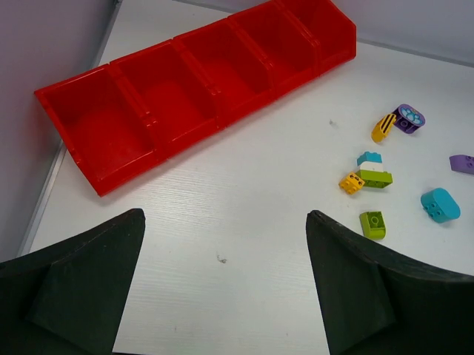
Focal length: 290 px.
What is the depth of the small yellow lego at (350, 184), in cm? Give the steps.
Physical size ≈ 3.4 cm
Endpoints: (345, 190), (358, 177)
Size in pixels = √((358 − 345)² + (190 − 177)²) = 18 px
Distance = focal length × physical size ÷ size in pixels = 290 × 3.4 ÷ 18 = 54.8 cm
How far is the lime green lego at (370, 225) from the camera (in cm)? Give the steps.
Physical size ≈ 3.8 cm
Endpoints: (362, 228), (384, 223)
Size in pixels = √((384 − 362)² + (228 − 223)²) = 23 px
Distance = focal length × physical size ÷ size in pixels = 290 × 3.8 ÷ 23 = 47.9 cm
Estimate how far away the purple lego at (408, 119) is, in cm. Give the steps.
Physical size ≈ 5.8 cm
Endpoints: (397, 108), (417, 128)
Size in pixels = √((417 − 397)² + (128 − 108)²) = 28 px
Distance = focal length × physical size ÷ size in pixels = 290 × 5.8 ÷ 28 = 60.1 cm
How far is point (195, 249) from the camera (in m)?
0.46
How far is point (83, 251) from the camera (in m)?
0.09
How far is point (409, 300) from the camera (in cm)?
6.1
